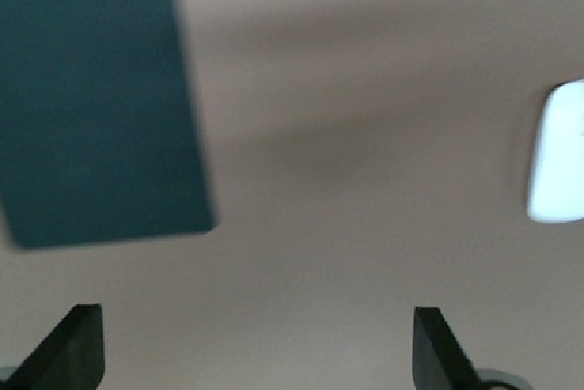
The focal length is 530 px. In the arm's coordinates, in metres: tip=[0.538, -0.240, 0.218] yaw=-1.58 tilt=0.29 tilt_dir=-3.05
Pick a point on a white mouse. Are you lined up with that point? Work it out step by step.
White mouse: at (581, 128)
Where the gripper would land: (267, 90)
Gap right in the image ≈ 0.227 m
Gap up in the image ≈ -0.031 m
Image right, in the arm's axes = (cos(yaw), sin(yaw)) = (cos(-1.58), sin(-1.58)) = (-0.009, -1.000)
Image up, in the arm's axes = (-sin(yaw), cos(yaw)) = (1.000, -0.009)
Move = gap right × image right + gap up × image up = 0.227 × (-0.009, -1.000) + (-0.031) × (1.000, -0.009) = (-0.033, -0.227) m
Target = tip + move = (0.538, -0.240) + (-0.033, -0.227) = (0.505, -0.467) m
Length of the move = √((-0.033)² + (-0.227)²) = 0.229 m
Lined up (within 0.02 m)? 0.229 ≥ 0.02, so no
